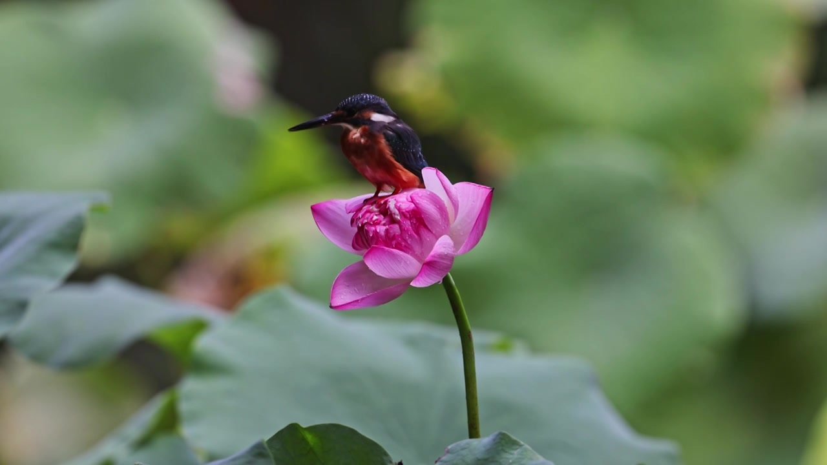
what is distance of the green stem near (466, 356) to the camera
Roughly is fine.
Around 89 centimeters
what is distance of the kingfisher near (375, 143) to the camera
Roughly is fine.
Around 90 centimeters
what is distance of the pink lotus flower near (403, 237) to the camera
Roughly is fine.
Around 88 centimeters
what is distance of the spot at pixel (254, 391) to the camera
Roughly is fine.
Around 121 centimeters
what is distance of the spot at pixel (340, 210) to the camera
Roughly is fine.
Around 93 centimeters
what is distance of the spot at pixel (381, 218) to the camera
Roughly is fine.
Around 89 centimeters
